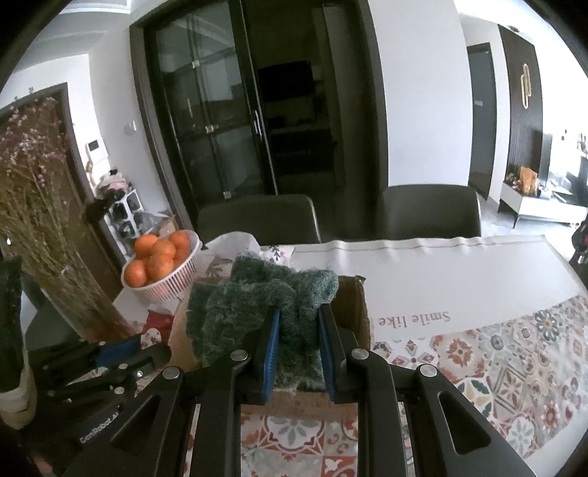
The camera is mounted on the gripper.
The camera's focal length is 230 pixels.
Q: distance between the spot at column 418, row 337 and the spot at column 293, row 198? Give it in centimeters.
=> 45.3 cm
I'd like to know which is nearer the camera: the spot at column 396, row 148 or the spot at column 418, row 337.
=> the spot at column 418, row 337
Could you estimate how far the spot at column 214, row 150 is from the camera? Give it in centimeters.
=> 138.1 cm
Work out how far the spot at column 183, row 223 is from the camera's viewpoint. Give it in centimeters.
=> 163.9 cm
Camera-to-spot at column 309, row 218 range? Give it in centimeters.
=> 59.7 cm
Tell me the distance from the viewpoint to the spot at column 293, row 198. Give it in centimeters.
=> 60.1 cm
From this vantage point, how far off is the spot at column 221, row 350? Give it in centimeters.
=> 12.5 cm
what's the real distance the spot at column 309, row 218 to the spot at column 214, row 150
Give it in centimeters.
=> 116.7 cm
